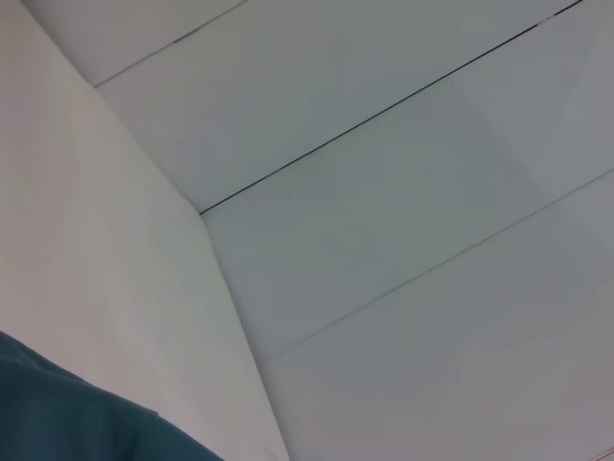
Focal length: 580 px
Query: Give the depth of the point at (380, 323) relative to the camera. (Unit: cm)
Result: 101.2 cm.
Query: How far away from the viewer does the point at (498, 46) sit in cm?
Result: 125.0 cm.
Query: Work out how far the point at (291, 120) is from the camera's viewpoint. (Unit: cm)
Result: 117.7 cm.
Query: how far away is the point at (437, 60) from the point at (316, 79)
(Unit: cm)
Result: 27.4 cm.
